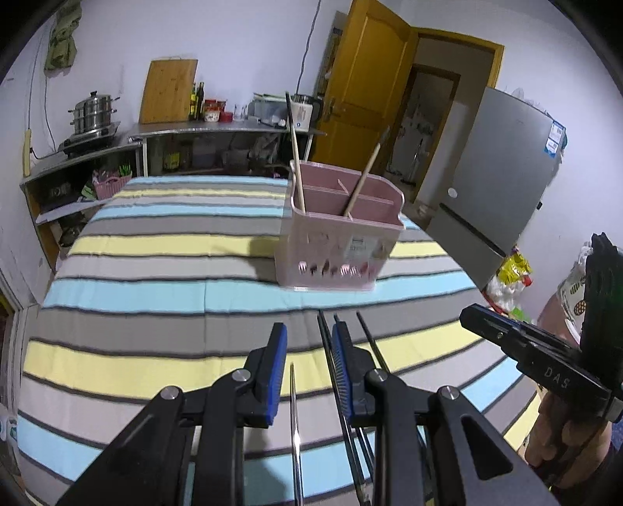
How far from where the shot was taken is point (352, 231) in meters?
0.266

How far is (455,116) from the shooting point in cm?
204.7

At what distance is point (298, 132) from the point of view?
1254mm

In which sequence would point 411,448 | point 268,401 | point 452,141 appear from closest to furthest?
1. point 411,448
2. point 268,401
3. point 452,141

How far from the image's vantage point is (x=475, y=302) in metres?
0.365

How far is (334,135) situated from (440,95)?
7.897 ft

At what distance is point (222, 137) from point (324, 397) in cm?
163.5

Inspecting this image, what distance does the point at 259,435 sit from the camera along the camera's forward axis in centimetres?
16.6

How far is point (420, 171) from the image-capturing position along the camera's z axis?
11.118 ft

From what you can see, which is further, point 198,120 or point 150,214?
point 198,120

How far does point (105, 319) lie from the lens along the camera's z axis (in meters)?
0.195

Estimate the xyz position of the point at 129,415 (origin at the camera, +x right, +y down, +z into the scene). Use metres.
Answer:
(-0.160, 0.132, 0.137)

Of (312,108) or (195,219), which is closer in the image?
(195,219)

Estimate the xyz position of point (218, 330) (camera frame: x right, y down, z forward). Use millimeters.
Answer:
(-95, 66, 236)

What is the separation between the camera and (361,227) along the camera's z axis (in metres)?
0.263

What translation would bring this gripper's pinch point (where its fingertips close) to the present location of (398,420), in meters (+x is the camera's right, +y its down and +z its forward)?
(0.026, 0.009, -0.075)

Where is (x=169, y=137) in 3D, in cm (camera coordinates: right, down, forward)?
(-83.9, -78.7, 111.5)

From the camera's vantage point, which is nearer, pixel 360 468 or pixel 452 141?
pixel 360 468

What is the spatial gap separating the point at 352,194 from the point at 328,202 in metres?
0.032

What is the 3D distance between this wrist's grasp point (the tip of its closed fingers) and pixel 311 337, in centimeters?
13.5

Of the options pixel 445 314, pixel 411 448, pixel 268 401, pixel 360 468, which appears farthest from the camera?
pixel 445 314

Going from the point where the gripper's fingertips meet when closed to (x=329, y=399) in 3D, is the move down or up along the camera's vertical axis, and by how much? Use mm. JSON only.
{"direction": "down", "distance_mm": 92}

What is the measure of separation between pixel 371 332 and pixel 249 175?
134.8cm

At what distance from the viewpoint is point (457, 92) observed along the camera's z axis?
1876mm

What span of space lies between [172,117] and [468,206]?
5.769 feet

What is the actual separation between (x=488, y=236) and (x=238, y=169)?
151.0 cm

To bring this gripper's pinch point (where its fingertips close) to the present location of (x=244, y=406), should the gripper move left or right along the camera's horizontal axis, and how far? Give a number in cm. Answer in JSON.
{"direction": "left", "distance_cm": 2.0}
